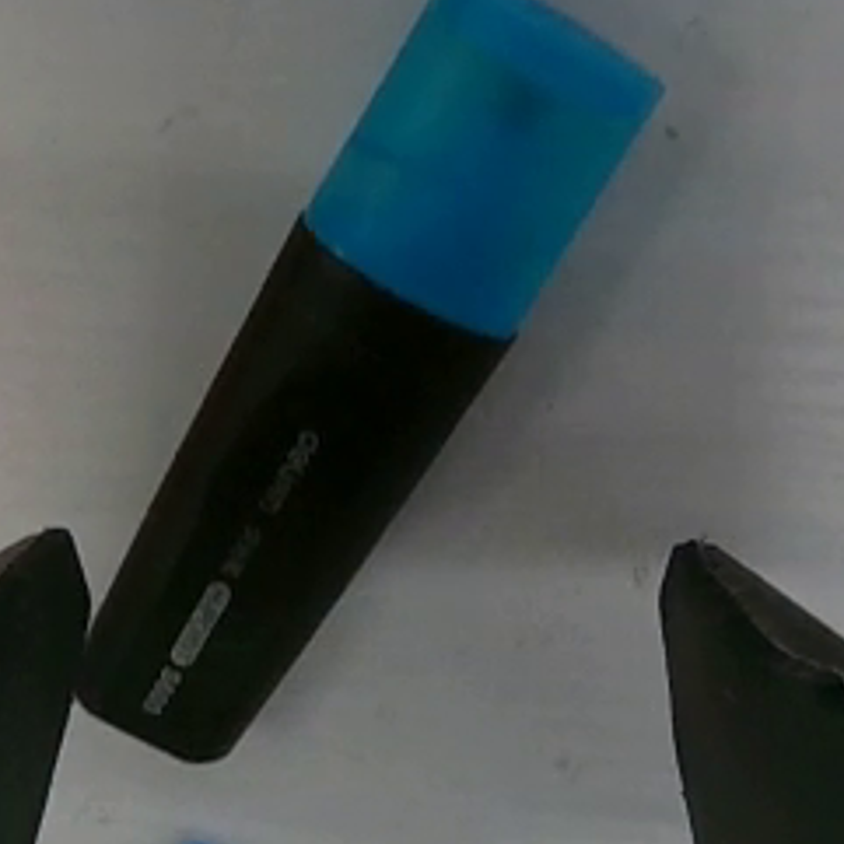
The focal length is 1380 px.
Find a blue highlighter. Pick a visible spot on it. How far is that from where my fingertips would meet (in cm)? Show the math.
Where the fingertips would meet: at (370, 572), depth ≈ 14.9 cm
Blue highlighter: at (502, 120), depth ≈ 14.0 cm
Ahead = object depth - fingertip depth = 14.0 - 14.9 = -0.9 cm
Right of the fingertips ≈ 1.4 cm
Down from the fingertips ≈ -4.7 cm
Straight-line distance = √(ahead² + right² + down²) = √((-0.9)² + 1.4² + (-4.7)²) = 5.0 cm
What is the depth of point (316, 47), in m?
0.154
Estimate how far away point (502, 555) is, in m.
0.178
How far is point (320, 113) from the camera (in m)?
0.157
